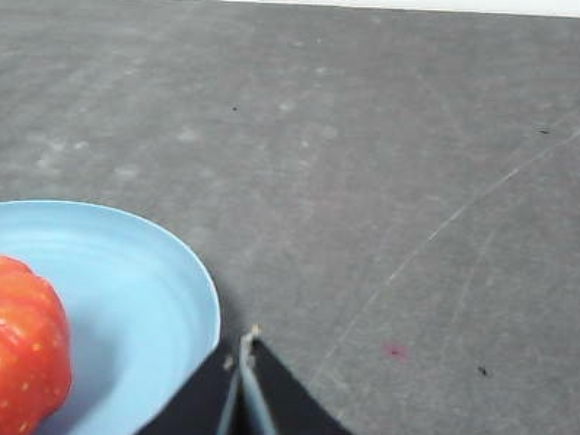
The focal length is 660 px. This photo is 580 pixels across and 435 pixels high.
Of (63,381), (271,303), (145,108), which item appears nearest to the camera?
(63,381)

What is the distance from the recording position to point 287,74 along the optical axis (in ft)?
1.872

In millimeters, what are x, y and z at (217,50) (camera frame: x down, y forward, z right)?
(-159, 622, -68)

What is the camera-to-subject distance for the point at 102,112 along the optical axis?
501 mm

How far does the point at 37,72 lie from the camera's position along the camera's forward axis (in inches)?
22.21

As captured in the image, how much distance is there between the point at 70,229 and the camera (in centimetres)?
34.3

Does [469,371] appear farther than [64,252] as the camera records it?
No

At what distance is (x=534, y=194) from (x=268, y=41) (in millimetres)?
327

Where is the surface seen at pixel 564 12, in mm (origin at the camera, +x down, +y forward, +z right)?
(-215, 719, 286)

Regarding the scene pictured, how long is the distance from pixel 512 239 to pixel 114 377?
226 millimetres

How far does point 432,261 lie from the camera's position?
354 millimetres

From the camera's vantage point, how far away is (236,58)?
600mm

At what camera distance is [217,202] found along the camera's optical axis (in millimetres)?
396

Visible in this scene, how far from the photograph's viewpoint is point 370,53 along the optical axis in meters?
0.618

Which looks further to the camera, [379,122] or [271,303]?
[379,122]

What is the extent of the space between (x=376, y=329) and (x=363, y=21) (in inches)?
18.33

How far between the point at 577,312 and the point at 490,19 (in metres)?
0.460

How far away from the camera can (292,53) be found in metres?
0.616

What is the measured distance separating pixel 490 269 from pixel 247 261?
126 mm

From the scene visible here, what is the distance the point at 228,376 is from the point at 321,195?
0.994 ft

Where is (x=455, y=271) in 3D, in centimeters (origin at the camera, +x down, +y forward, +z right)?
(2.8, 34.7, 8.5)

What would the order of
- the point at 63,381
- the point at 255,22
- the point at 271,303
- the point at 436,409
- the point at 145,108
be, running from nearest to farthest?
the point at 63,381 → the point at 436,409 → the point at 271,303 → the point at 145,108 → the point at 255,22
